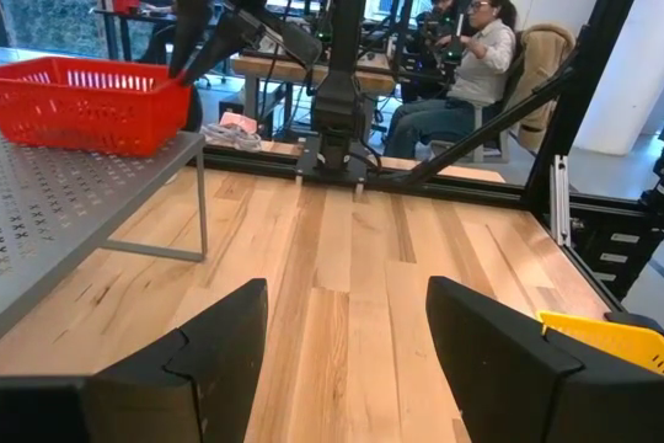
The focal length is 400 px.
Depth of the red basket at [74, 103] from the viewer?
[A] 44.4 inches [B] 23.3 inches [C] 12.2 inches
C
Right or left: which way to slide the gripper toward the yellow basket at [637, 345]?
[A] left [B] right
B
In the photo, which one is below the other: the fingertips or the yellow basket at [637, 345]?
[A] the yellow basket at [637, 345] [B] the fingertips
A
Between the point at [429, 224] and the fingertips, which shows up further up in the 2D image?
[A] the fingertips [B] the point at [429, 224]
B
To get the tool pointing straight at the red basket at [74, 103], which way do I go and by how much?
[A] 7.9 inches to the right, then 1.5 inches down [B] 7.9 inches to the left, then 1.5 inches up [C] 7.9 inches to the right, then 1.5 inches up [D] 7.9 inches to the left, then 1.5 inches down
B
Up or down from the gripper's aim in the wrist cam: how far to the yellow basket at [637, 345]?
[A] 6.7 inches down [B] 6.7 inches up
A
